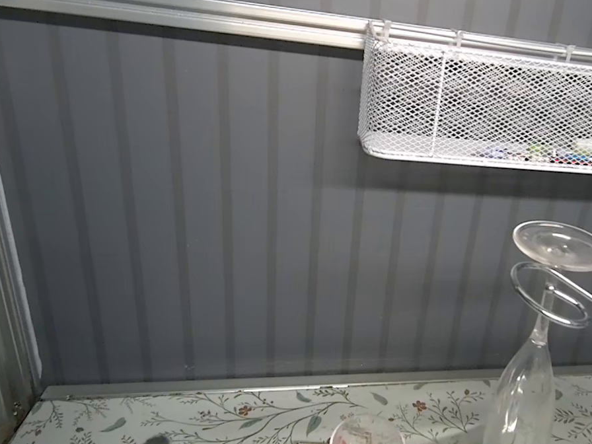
What's the camera depth reading for pixel (7, 152)? I need it in cm. Return JSON. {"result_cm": 58.8}
What's the camera depth reading for pixel (163, 275)? I need it in cm. Return JSON. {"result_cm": 64.7}
What's the camera depth reading for pixel (455, 443)? I need it in cm. Return JSON. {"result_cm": 55.1}
What's the camera depth reading for pixel (243, 325)? I need it in cm. Return JSON. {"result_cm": 67.6}
What's the camera depth reading for pixel (563, 376)? I need it in cm. Return JSON. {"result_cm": 64.6}
What's the camera depth reading for pixel (549, 147)? I need it in cm. Return JSON. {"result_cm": 42.2}
